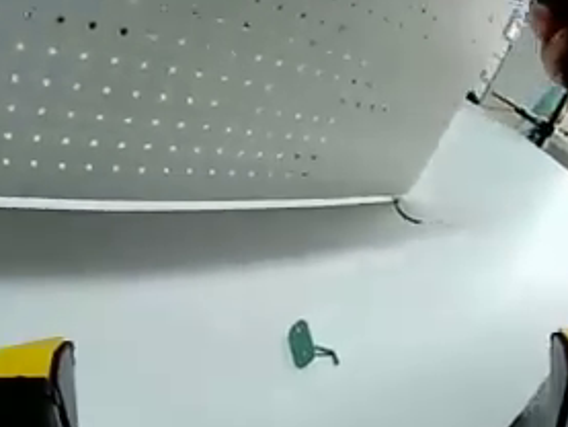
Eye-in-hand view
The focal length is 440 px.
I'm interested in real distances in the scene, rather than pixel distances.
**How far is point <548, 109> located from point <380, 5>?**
approximately 199.2 cm

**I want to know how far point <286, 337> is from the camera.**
approximately 37.6 cm

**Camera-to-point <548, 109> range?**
approximately 190.1 cm

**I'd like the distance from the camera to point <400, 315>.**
approximately 45.9 cm

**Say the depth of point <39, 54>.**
approximately 26.9 cm

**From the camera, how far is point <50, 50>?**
approximately 27.1 cm

